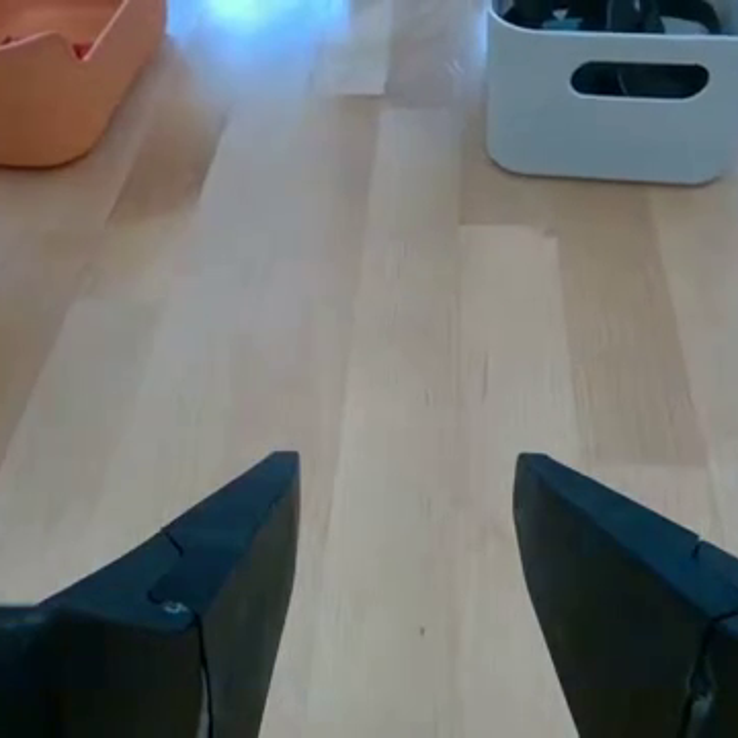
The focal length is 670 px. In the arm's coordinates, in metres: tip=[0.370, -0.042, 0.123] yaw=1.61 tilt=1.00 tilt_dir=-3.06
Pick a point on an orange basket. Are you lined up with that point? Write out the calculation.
Orange basket: at (27, 64)
Where the gripper would land if lowered vertically: (399, 683)
Gap right in the picture ≈ -0.171 m
Gap up in the picture ≈ 0.270 m
Picture right, in the arm's axes = (cos(yaw), sin(yaw)) = (cos(1.61), sin(1.61)) = (-0.039, 0.999)
Picture up, in the arm's axes = (-sin(yaw), cos(yaw)) = (-0.999, -0.039)
Move = gap right × picture right + gap up × picture up = -0.171 × (-0.039, 0.999) + 0.270 × (-0.999, -0.039) = (-0.263, -0.181) m
New position = tip + move = (0.370, -0.042) + (-0.263, -0.181) = (0.107, -0.223) m
Length of the move = √((-0.263)² + (-0.181)²) = 0.319 m
Lined up (within 0.02 m)? 0.319 ≥ 0.02, so no
